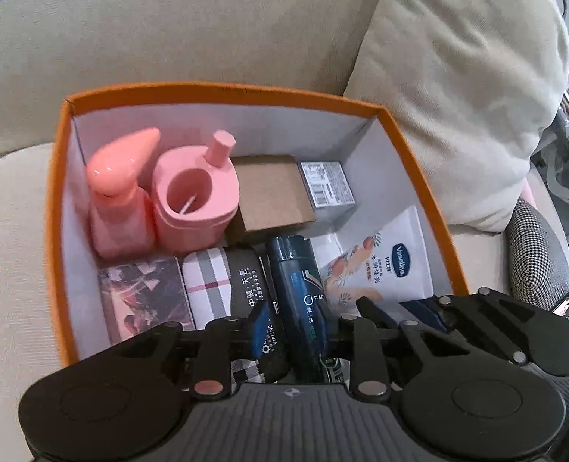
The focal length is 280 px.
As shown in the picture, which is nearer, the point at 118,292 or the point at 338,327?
the point at 338,327

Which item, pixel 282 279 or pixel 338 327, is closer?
pixel 338 327

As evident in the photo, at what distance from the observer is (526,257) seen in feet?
1.07

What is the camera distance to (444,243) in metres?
0.16

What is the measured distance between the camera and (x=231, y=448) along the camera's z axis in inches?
1.59

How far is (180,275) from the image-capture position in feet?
0.53

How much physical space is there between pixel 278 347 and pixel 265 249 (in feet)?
0.23

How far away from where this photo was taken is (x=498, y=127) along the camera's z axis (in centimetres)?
24.5

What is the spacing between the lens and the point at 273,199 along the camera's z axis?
18.6 cm

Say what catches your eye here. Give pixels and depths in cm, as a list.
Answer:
- plaid case (211, 286): 17.0 cm
- houndstooth fabric (532, 260): 31.5 cm
- large beige cushion (458, 103): 21.6 cm
- dark printed box (144, 296): 14.6 cm
- small barcode box (326, 183): 21.3 cm
- cardboard box (271, 193): 18.7 cm

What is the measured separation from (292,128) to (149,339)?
0.15 m

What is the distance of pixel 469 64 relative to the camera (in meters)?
0.18

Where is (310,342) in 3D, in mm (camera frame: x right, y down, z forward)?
(17, 74, 174)

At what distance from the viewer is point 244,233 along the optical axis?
0.572 feet

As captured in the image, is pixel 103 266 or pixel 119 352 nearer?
pixel 119 352

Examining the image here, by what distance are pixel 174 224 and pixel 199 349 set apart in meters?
0.07

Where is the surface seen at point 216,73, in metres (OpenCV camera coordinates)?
(-0.063, -0.142, 0.218)

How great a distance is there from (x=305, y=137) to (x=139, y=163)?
0.394 ft
